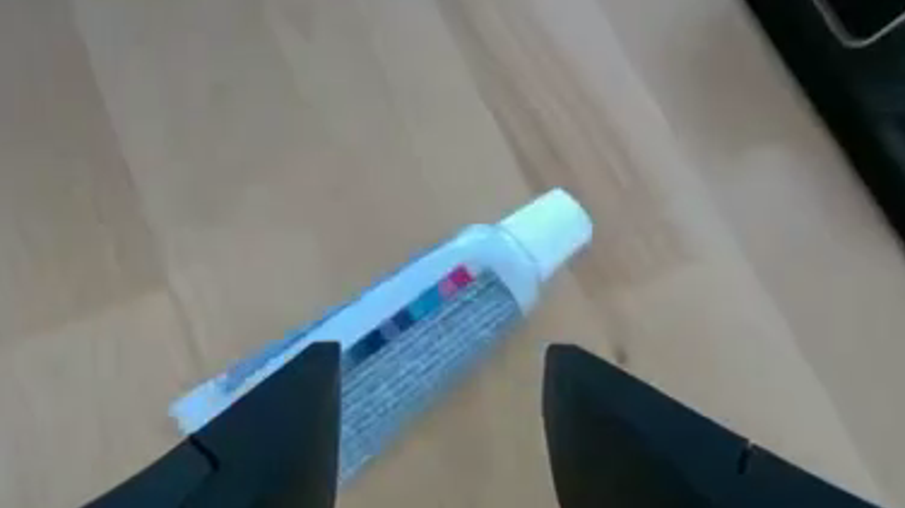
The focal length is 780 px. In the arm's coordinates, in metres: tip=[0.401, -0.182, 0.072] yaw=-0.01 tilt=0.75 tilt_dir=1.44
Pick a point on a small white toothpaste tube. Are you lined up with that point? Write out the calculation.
Small white toothpaste tube: pixel (386, 323)
Going straight down, the gripper lands at: (380, 446)
Error right in the image: about 0.001 m
Error up in the image: about 0.025 m
Image right, in the arm's axes = (cos(yaw), sin(yaw)) = (cos(-0.01), sin(-0.01)) = (1.000, -0.010)
Image up, in the arm's axes = (-sin(yaw), cos(yaw)) = (0.010, 1.000)
Move = error right * image right + error up * image up = 0.001 * (1.000, -0.010) + 0.025 * (0.010, 1.000) = (0.001, 0.025) m
Target = tip + move = (0.401, -0.182) + (0.001, 0.025) = (0.402, -0.157) m
Distance to move = sqrt(0.001^2 + 0.025^2) = 0.025 m
Lined up (within 0.02 m)? 0.025 >= 0.02, so no
